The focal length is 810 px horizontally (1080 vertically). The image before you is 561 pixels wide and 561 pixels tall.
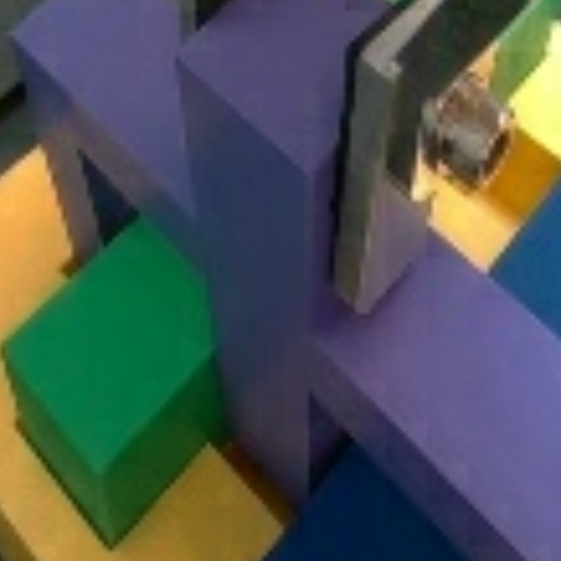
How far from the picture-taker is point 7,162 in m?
0.331

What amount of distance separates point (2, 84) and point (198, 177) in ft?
0.717

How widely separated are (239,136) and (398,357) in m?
0.042

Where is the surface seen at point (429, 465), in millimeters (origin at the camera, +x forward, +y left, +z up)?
(138, -25, -24)

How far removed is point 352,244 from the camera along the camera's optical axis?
0.424ft

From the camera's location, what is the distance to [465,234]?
0.276m

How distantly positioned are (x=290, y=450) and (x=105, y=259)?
5.9cm

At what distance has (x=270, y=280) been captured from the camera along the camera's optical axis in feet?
0.484

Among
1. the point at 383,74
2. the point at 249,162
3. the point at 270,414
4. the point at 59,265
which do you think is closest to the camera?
the point at 383,74

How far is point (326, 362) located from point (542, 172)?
0.153 m

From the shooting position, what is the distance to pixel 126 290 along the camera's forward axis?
196mm

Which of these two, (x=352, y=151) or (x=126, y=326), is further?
(x=126, y=326)

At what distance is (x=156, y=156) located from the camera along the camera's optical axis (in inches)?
6.63

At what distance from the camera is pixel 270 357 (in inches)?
6.53

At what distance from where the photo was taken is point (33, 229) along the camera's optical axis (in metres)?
0.243

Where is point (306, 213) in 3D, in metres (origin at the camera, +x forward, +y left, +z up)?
(0.128, -0.004, 0.008)

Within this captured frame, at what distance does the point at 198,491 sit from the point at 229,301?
52 millimetres

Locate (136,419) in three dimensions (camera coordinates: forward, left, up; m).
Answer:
(0.179, 0.032, -0.023)

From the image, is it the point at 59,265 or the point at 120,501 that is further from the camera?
the point at 59,265

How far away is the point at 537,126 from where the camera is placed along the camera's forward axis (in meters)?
0.274

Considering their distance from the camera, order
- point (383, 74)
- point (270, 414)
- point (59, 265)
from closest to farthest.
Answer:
point (383, 74), point (270, 414), point (59, 265)

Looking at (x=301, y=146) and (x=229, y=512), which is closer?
(x=301, y=146)
